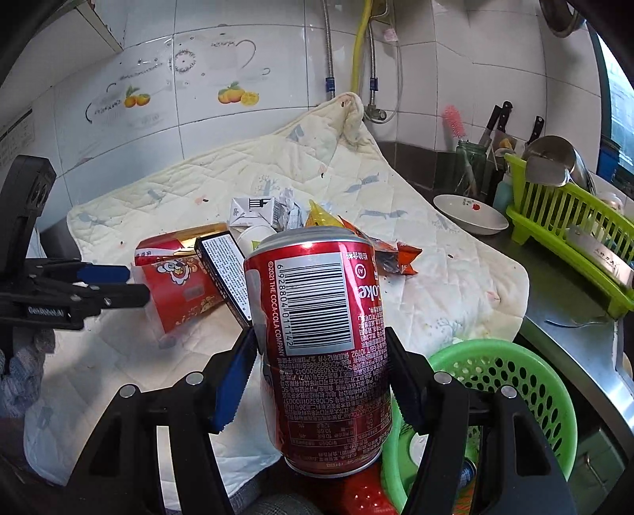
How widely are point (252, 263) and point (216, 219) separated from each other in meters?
0.41

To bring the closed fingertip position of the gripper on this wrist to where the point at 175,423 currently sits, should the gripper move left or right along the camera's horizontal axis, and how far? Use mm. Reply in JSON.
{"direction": "left", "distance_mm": 42}

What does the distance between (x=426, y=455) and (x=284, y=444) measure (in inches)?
2.51

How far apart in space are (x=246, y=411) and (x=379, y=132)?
779mm

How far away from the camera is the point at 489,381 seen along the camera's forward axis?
0.872ft

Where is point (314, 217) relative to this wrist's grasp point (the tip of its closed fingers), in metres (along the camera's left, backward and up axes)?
(0.003, -0.108, 0.088)

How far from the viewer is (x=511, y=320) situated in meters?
0.25

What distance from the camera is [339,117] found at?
454mm

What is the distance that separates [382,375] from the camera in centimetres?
9.1

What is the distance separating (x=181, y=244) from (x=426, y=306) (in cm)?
31.1

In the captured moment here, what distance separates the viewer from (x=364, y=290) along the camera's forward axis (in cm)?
9.2

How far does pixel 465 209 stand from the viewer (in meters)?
0.50

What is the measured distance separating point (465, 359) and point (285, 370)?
28.0 cm

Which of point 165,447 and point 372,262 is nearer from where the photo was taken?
point 372,262

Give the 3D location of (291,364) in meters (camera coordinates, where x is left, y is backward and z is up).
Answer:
(0.009, -0.085, -0.035)

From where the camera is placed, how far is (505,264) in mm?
294

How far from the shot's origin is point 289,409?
0.273 feet

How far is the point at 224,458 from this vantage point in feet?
0.49

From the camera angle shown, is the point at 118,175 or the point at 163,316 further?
the point at 118,175

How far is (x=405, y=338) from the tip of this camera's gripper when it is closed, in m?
0.14

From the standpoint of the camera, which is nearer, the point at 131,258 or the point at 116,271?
the point at 116,271

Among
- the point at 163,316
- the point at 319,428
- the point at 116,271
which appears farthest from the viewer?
the point at 163,316

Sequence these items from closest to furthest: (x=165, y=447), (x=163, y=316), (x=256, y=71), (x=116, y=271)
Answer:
(x=165, y=447) < (x=116, y=271) < (x=163, y=316) < (x=256, y=71)

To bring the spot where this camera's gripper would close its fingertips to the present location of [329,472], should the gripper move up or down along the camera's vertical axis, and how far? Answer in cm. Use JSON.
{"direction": "down", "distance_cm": 5.1}

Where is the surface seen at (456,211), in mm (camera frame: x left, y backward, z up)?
(-323, -484, 133)

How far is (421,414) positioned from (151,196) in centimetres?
58.5

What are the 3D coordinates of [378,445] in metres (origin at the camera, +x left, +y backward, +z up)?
(-0.028, -0.085, -0.078)
